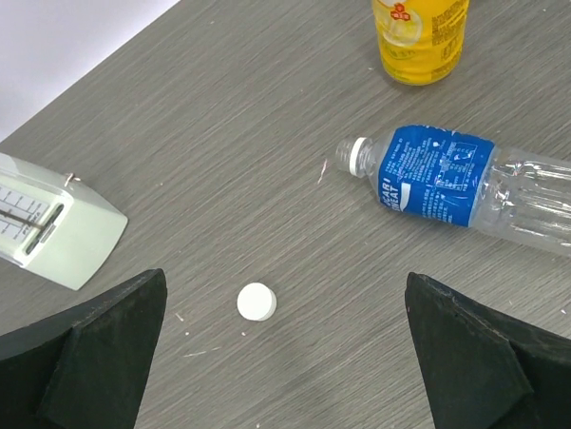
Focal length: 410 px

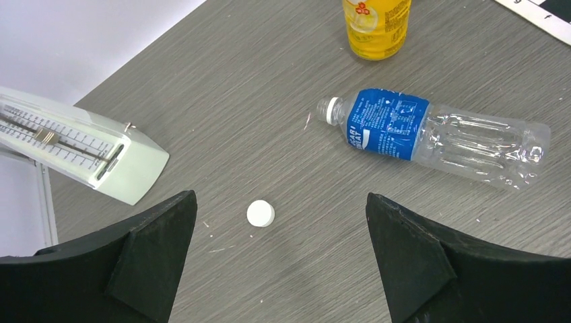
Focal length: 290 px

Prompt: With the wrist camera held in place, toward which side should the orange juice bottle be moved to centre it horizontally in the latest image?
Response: left

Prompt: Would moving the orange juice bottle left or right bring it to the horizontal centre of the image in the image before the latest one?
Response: left

